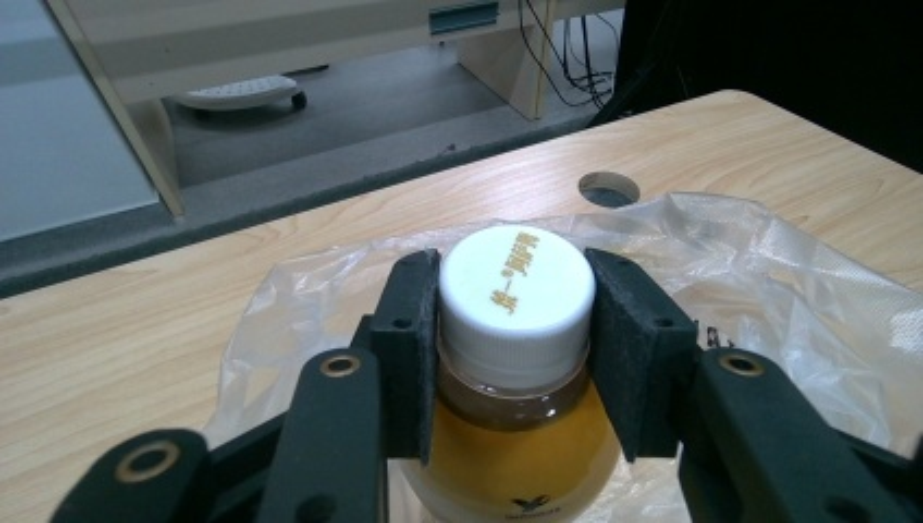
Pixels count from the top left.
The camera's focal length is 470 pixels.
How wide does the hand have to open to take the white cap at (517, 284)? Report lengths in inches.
1.1 in
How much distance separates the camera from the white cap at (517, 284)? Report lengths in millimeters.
90 mm
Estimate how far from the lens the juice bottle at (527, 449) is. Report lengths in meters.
0.089 m
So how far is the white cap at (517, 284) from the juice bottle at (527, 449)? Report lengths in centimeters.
3.1 cm
